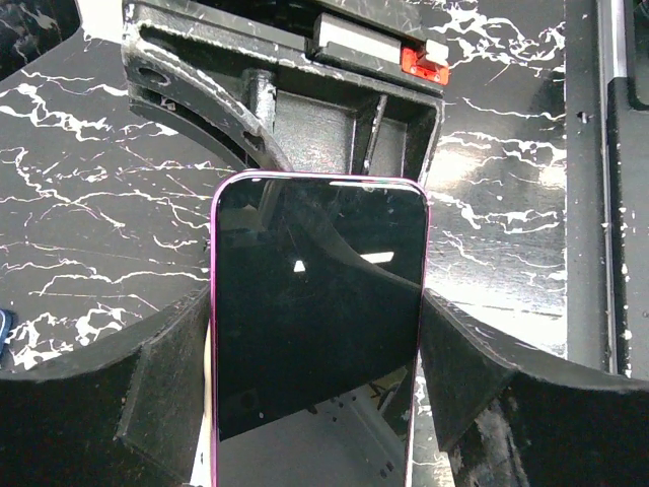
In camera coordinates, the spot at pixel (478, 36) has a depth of 0.369 m.
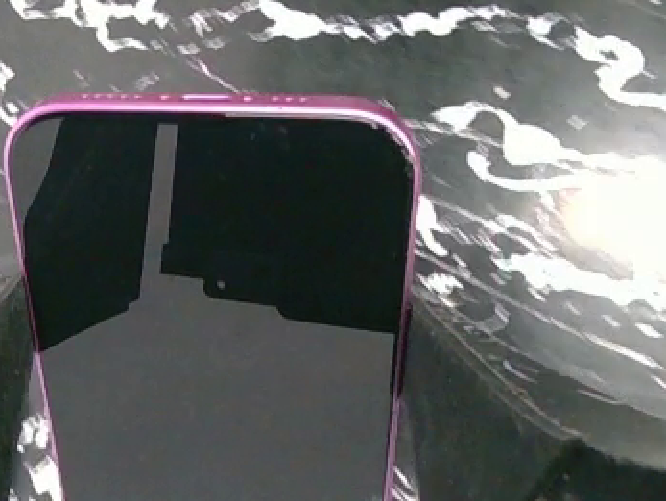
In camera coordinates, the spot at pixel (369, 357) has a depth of 0.137 m.
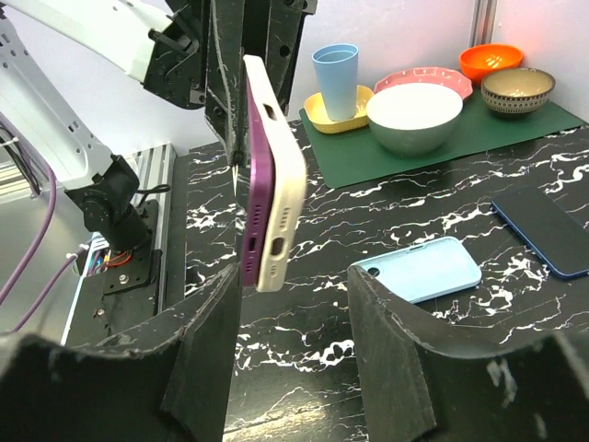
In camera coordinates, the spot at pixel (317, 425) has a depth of 0.354 m.
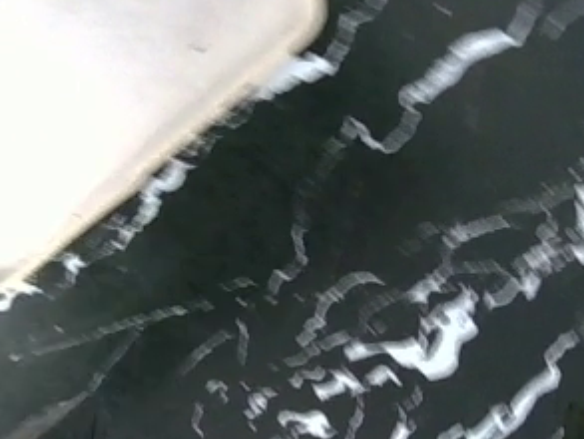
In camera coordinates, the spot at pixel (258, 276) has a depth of 0.291 m.
